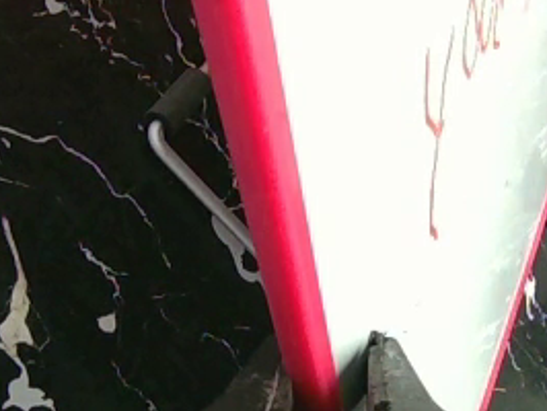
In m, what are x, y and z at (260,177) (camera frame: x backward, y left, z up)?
(-0.093, 0.001, 0.003)

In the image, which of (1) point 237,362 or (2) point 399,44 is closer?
(2) point 399,44

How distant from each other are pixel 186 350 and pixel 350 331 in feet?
0.388

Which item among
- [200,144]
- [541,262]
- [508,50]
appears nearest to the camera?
[508,50]

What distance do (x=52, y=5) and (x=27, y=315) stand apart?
0.095 meters

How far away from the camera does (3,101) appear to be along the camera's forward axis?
22.7cm

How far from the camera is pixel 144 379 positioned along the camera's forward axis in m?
0.227

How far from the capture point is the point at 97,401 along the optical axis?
216 millimetres

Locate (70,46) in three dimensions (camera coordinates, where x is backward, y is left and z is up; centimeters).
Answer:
(-24.8, 6.0, 4.7)

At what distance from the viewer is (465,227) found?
0.656 feet

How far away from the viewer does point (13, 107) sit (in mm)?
229

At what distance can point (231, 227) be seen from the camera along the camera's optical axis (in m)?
0.261

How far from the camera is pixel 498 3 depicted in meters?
0.190

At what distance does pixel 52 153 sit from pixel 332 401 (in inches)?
5.41

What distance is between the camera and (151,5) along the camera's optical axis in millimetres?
274

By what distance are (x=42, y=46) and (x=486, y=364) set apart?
0.177 meters

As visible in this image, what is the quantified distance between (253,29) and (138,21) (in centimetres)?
19.5

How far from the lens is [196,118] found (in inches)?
10.59

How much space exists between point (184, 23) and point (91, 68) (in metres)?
0.045

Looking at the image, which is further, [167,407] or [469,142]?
[167,407]

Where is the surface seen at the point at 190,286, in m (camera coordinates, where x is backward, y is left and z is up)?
(-0.248, 0.025, -0.025)

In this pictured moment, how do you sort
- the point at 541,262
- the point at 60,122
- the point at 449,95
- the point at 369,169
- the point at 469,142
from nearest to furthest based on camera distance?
1. the point at 369,169
2. the point at 449,95
3. the point at 469,142
4. the point at 60,122
5. the point at 541,262
